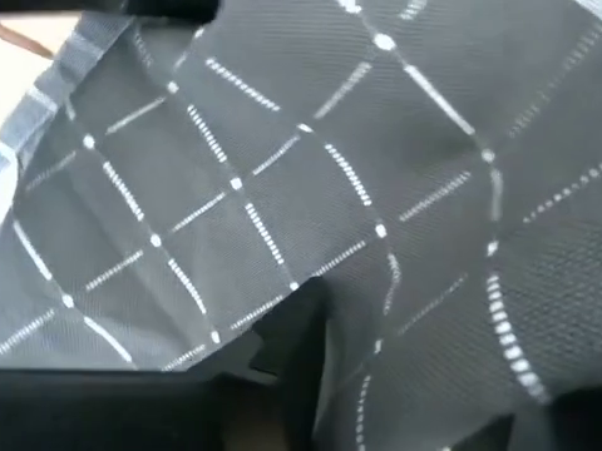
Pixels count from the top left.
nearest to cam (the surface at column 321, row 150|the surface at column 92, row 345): surface at column 321, row 150
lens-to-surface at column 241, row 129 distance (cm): 14
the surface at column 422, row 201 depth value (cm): 11
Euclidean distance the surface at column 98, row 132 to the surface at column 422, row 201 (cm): 12
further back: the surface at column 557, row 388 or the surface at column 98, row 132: surface at column 98, row 132
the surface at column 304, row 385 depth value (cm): 7
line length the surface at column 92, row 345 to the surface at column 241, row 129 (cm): 9
